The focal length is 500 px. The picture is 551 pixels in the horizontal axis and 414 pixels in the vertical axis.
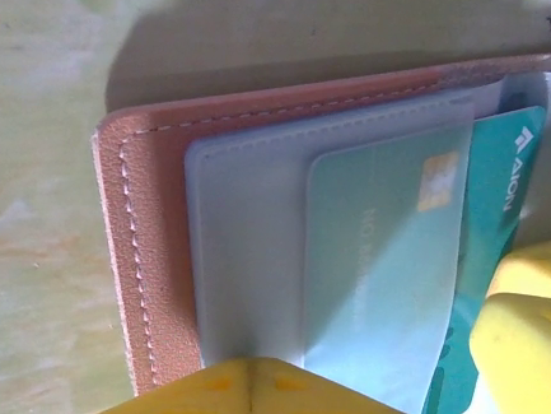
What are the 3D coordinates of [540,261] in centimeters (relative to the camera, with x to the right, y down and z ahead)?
(5.6, 1.1, 10.8)

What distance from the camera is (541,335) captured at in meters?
0.088

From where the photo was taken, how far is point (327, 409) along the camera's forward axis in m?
0.073

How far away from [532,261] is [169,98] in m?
0.083

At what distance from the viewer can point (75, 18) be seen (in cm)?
6.2

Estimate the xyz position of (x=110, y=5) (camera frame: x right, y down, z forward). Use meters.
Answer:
(-0.022, -0.026, 0.063)

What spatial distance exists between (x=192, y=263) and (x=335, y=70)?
3.9cm

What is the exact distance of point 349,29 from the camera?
0.264 ft

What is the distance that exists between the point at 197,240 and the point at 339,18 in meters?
0.041

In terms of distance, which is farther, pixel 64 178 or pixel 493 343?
pixel 493 343

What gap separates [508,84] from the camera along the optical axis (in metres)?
0.097

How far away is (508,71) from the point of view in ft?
0.315

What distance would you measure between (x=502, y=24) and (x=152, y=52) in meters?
0.066

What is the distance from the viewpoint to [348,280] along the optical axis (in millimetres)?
93

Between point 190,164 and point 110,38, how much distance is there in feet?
0.066

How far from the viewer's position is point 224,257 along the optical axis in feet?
0.263

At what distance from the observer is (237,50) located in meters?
0.074

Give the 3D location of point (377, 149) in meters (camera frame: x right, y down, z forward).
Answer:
(0.017, -0.009, 0.084)

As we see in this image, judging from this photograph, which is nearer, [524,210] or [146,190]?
[146,190]

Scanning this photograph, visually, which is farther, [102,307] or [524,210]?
[524,210]
